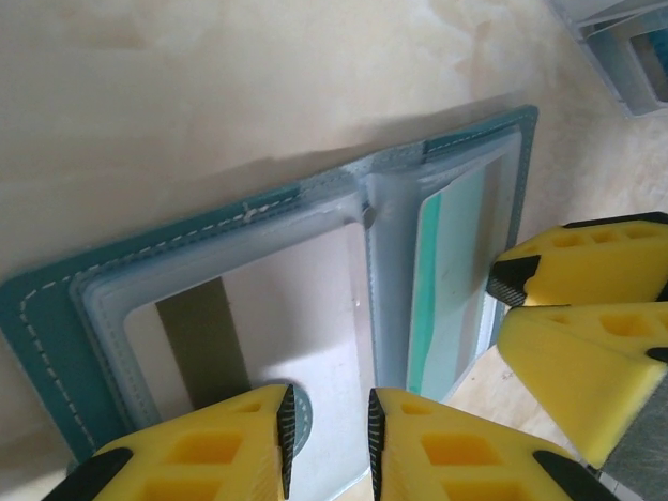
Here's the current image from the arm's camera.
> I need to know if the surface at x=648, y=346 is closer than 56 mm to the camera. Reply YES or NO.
NO.
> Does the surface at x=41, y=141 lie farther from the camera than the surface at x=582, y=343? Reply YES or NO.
NO.
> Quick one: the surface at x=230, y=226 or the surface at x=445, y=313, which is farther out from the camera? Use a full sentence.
Of the pair the surface at x=445, y=313 and the surface at x=230, y=226, the one farther out is the surface at x=445, y=313.
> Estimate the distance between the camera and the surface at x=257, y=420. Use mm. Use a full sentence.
The distance between the camera and the surface at x=257, y=420 comes out to 73 mm.
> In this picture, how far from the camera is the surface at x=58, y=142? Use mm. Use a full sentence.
The surface at x=58, y=142 appears at a camera distance of 67 mm.
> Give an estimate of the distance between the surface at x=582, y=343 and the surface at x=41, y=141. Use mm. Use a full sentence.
The surface at x=582, y=343 and the surface at x=41, y=141 sit about 121 mm from each other.
